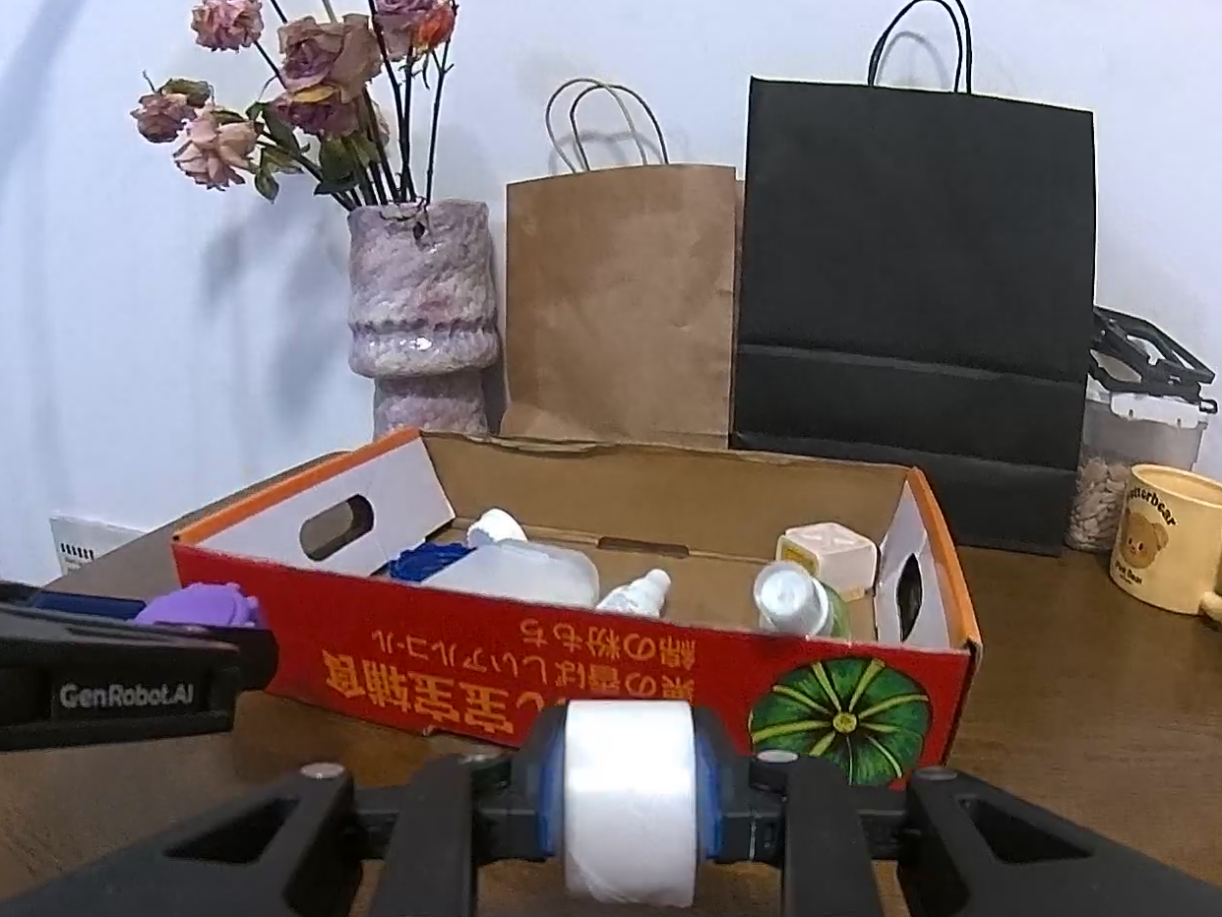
- Let's figure out how wide the white tape roll @ column 629, row 769 is.
- 0.7in
- camera to the yellow bear mug distance pls
- 14.4in
- How far does the white tape roll @ column 629, row 769 lie from the point of view of this shot?
- 4.0in
